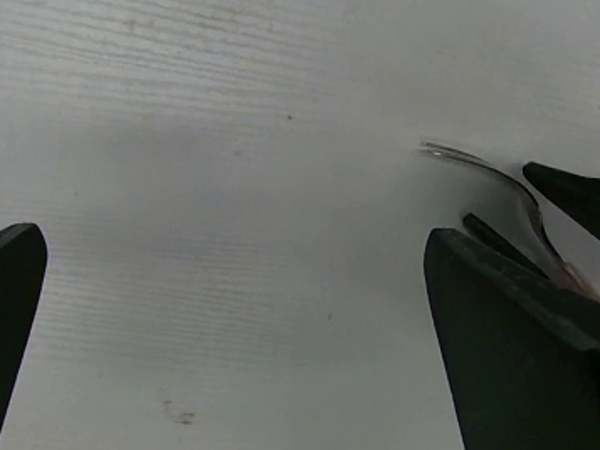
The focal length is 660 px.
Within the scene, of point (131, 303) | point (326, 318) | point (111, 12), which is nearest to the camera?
point (111, 12)

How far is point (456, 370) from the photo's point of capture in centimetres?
13.3

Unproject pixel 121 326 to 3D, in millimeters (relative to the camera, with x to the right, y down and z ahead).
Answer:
(-83, 47, 307)

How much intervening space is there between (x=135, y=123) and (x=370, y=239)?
12.5 centimetres

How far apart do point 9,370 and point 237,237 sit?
0.607 feet

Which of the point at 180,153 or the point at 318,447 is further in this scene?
the point at 318,447

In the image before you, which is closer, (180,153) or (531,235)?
(180,153)

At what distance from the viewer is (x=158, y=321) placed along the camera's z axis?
1.018ft

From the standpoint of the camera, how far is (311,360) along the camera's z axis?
330mm

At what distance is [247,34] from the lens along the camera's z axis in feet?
0.97

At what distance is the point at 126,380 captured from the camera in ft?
1.02

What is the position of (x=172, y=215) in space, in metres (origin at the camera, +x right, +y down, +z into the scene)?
(-0.059, -0.004, 0.302)

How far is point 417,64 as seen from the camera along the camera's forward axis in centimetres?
31.4

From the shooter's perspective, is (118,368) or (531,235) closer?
(118,368)

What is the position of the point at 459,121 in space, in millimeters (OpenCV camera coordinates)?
(78, -51, 324)

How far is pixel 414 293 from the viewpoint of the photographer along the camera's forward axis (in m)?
0.34

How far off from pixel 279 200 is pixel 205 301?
0.06 meters

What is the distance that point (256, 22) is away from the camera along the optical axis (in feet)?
0.96

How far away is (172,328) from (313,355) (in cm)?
7.0

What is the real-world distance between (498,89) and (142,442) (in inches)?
9.59

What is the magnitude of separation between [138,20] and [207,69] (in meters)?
0.04

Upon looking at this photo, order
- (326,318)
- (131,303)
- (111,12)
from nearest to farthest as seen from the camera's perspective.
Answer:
(111,12)
(131,303)
(326,318)

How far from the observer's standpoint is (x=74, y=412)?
1.015ft
